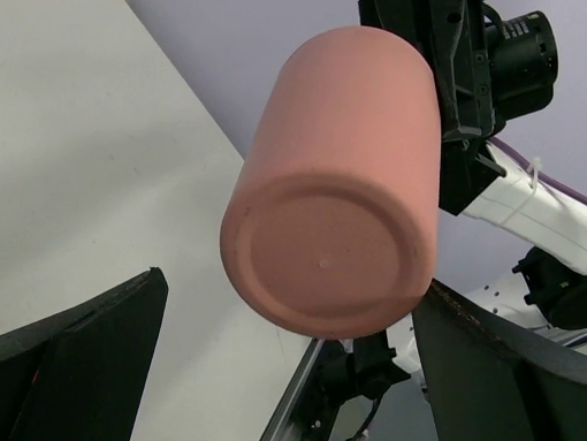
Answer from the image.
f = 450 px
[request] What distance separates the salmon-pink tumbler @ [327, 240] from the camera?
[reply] roughly 122 mm
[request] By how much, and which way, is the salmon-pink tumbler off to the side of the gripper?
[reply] right by 12 mm
